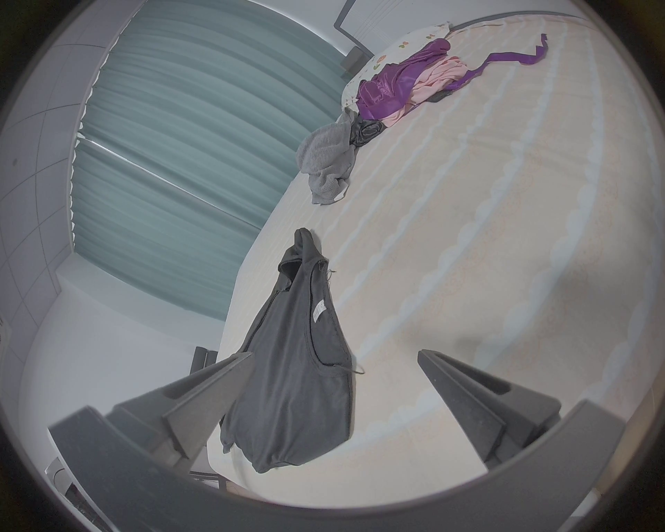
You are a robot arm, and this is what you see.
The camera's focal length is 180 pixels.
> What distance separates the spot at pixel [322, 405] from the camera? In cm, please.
Estimated at 17.6cm.
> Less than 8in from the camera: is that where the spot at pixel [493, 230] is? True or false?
true
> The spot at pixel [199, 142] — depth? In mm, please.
1050mm.
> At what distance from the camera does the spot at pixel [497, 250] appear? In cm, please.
Roughly 10.9cm from the viewpoint.
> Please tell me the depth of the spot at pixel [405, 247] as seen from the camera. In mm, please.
Approximately 189mm.
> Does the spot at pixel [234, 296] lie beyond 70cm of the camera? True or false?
true
